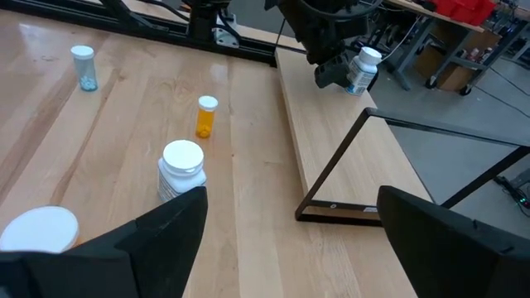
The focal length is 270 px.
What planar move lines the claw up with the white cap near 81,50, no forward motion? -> 0.265 m left; 0.056 m up
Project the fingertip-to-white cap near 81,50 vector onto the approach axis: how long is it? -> approx. 0.293 m
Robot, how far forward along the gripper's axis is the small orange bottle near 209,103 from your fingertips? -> approx. 0.267 m
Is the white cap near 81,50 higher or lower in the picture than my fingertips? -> higher
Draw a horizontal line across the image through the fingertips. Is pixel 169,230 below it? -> yes
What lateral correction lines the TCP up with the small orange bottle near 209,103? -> 0.089 m left
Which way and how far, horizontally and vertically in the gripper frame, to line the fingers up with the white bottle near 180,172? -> 0.092 m left; 0.054 m down
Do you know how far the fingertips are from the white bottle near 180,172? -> approx. 0.172 m
